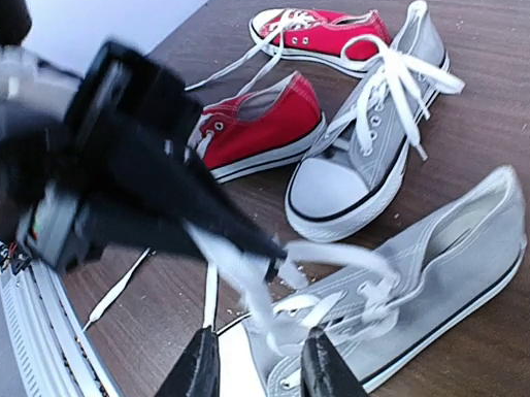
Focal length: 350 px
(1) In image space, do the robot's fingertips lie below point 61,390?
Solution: No
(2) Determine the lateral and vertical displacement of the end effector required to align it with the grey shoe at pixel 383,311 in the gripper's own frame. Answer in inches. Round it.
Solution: 3in to the right, 2in down
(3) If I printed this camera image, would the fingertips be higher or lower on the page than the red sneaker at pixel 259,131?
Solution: Lower
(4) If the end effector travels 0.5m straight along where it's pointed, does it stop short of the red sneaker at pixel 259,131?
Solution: No
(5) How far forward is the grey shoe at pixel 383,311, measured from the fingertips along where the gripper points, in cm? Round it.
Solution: 6cm
